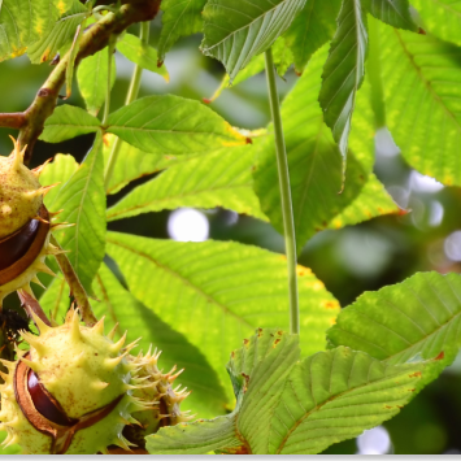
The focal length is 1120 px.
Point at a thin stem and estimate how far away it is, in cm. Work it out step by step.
Location: (283, 194)
Opposite edges: (270, 51), (296, 331)
Size in pixels = √((296 - 270)² + (331 - 51)²) = 281 px
Actual size ≈ 12.0 cm
Distance from the camera = focal length × actual size / size in pixels = 1120 × 12.0 / 281 = 47.8 cm
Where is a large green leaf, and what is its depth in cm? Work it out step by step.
Location: (218, 292)
Opposite edges: (109, 253), (330, 321)
Size in pixels = √((330 - 109)² + (321 - 253)²) = 231 px
Actual size ≈ 11.3 cm
Distance from the camera = focal length × actual size / size in pixels = 1120 × 11.3 / 231 = 54.8 cm
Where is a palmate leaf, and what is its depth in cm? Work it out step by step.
Location: (295, 400)
Opposite edges: (147, 439), (420, 372)
Size in pixels = √((420 - 147)² + (439 - 372)²) = 281 px
Actual size ≈ 9.3 cm
Distance from the camera = focal length × actual size / size in pixels = 1120 × 9.3 / 281 = 37.1 cm
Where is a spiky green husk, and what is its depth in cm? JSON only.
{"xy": [75, 386], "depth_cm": 38.6}
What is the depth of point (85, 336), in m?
0.396
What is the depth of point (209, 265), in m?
0.553
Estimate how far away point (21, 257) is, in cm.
40.6
